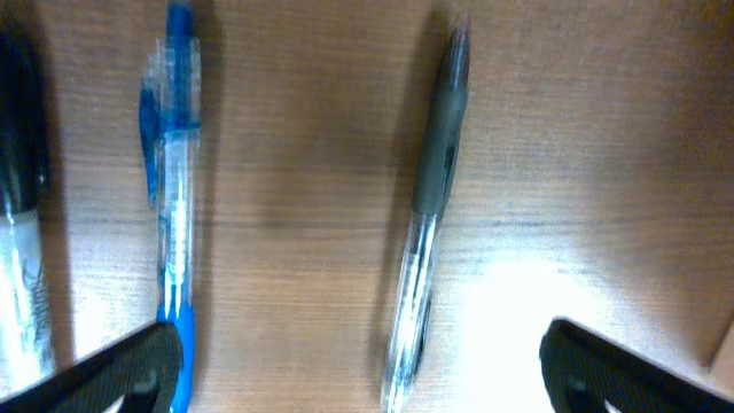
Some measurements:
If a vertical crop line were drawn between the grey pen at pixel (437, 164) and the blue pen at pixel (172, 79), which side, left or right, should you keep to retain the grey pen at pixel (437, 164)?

Right

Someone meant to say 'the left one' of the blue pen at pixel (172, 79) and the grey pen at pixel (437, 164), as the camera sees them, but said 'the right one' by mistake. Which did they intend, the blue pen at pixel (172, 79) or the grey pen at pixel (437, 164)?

The blue pen

